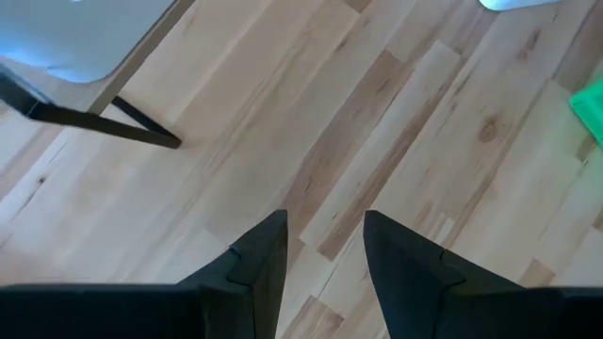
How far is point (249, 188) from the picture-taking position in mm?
325

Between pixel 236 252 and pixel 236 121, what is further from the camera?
pixel 236 121

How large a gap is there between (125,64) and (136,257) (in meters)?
0.207

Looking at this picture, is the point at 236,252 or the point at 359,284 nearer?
the point at 236,252

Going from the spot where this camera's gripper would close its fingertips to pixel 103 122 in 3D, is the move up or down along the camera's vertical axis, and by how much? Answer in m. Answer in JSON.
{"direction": "up", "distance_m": 0.051}

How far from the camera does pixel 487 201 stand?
1.125ft

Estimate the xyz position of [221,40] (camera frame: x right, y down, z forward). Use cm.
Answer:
(-9.2, -14.7, 34.1)

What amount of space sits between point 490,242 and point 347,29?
29.1 cm

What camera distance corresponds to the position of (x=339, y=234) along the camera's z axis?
327mm

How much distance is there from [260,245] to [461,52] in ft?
1.257

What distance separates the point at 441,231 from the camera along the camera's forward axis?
33.5 cm

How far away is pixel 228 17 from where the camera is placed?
34.5cm

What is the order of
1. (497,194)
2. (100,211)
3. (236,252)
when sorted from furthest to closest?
(497,194), (100,211), (236,252)

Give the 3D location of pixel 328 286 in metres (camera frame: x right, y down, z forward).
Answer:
(0.026, 0.120, 0.320)

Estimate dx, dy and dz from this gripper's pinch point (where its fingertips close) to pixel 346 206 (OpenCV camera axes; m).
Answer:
(0.036, 0.018, 0.221)

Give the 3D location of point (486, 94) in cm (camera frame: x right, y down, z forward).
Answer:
(21.6, -9.2, 35.8)

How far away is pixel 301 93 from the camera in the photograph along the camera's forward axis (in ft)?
1.119

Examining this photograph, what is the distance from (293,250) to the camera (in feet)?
1.054

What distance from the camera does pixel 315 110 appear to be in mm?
340

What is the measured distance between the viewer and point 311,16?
0.352 metres

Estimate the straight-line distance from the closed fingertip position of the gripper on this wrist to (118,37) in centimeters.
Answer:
16.6

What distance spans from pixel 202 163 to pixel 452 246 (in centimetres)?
28.7

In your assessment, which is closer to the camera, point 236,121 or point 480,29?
point 236,121

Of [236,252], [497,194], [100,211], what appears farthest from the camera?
[497,194]

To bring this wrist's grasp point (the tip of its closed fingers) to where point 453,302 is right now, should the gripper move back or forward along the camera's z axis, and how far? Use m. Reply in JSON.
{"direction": "back", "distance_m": 0.053}

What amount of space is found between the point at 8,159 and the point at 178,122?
17.6 centimetres

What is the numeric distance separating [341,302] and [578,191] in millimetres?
306
